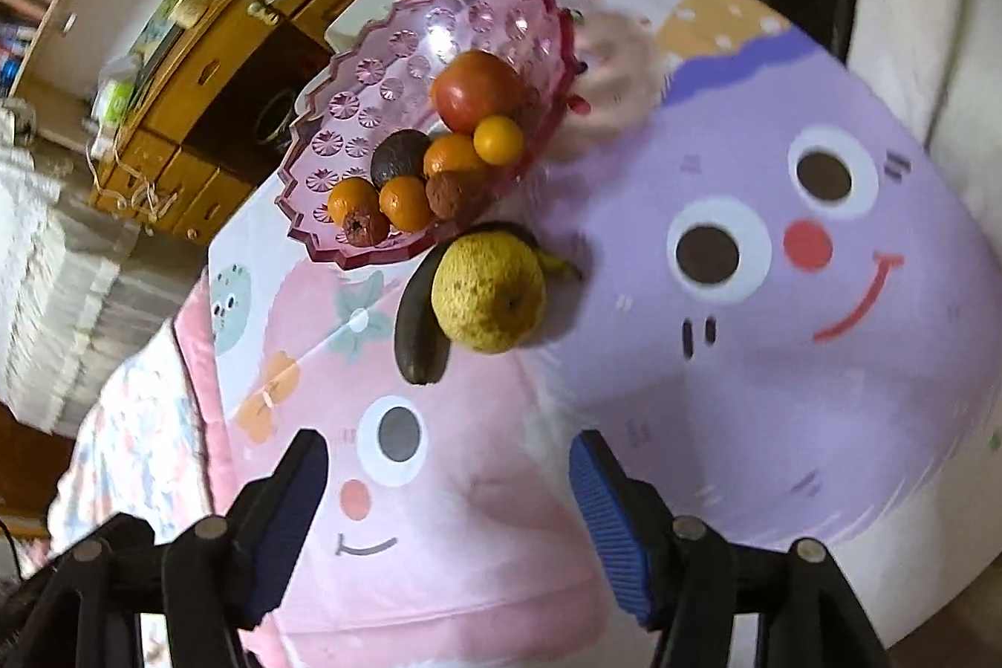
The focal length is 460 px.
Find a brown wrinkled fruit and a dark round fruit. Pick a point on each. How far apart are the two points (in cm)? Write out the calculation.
Brown wrinkled fruit: at (365, 227), depth ≈ 29.7 cm
Dark round fruit: at (399, 156), depth ≈ 31.3 cm
Difference across the image ≈ 5.9 cm
Depth difference = 31.3 - 29.7 = 1.6 cm
Total distance = √(difference across the image² + depth difference²) = √(5.9² + 1.6²) = 6.1 cm
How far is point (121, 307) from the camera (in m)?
1.35
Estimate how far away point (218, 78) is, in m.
0.99
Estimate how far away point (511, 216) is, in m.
0.32
